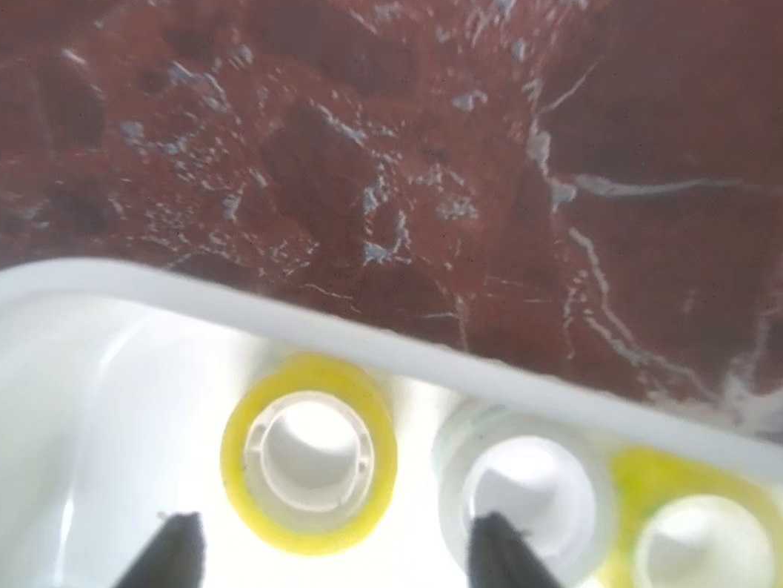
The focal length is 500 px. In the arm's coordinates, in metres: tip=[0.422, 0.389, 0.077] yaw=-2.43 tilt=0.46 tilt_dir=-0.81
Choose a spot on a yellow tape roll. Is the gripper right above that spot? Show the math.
Yellow tape roll: pixel (658, 482)
Where the gripper would land: (342, 435)
Offset right in the image ≈ 0.085 m
Offset up in the image ≈ -0.006 m
Image right, in the arm's axes = (cos(yaw), sin(yaw)) = (cos(-2.43), sin(-2.43)) = (-0.757, -0.653)
Image up, in the arm's axes = (-sin(yaw), cos(yaw)) = (0.653, -0.757)
Move = offset right × image right + offset up × image up = 0.085 × (-0.757, -0.653) + (-0.006) × (0.653, -0.757) = (-0.068, -0.051) m
Target = tip + move = (0.422, 0.389) + (-0.068, -0.051) = (0.354, 0.338) m
Length of the move = √((-0.068)² + (-0.051)²) = 0.085 m
Lined up (within 0.02 m)? 0.085 ≥ 0.02, so no
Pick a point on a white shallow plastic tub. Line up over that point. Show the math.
White shallow plastic tub: pixel (31, 433)
Where the gripper would land: (342, 435)
Offset right in the image ≈ -0.084 m
Offset up in the image ≈ 0.005 m
Image right, in the arm's axes = (cos(yaw), sin(yaw)) = (cos(-2.43), sin(-2.43)) = (-0.757, -0.653)
Image up, in the arm's axes = (-sin(yaw), cos(yaw)) = (0.653, -0.757)
Move = offset right × image right + offset up × image up = -0.084 × (-0.757, -0.653) + 0.005 × (0.653, -0.757) = (0.067, 0.051) m
Target = tip + move = (0.422, 0.389) + (0.067, 0.051) = (0.489, 0.440) m
Length of the move = √(0.067² + 0.051²) = 0.084 m
Lined up to begin with (within 0.02 m)? 0.084 ≥ 0.02, so no
